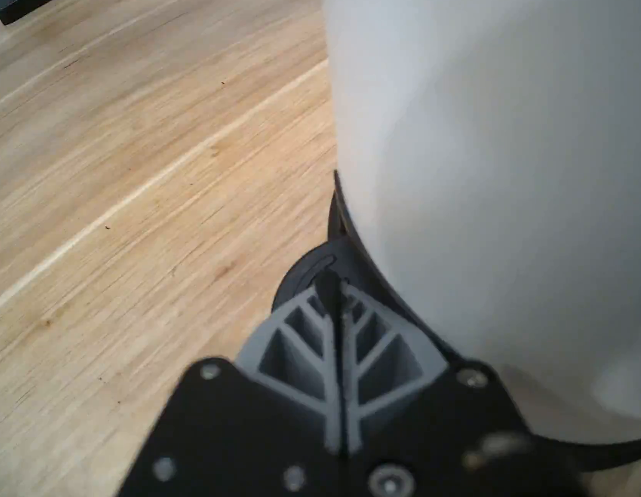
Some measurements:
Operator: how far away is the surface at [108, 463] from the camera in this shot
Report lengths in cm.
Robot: 12.4 cm
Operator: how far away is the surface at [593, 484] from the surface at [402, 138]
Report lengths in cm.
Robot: 12.6 cm
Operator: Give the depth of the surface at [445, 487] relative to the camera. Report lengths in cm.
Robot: 5.1 cm
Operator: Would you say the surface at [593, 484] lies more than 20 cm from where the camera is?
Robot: no
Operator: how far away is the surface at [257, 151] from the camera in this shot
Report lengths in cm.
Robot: 19.2 cm
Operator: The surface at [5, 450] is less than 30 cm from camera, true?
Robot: yes
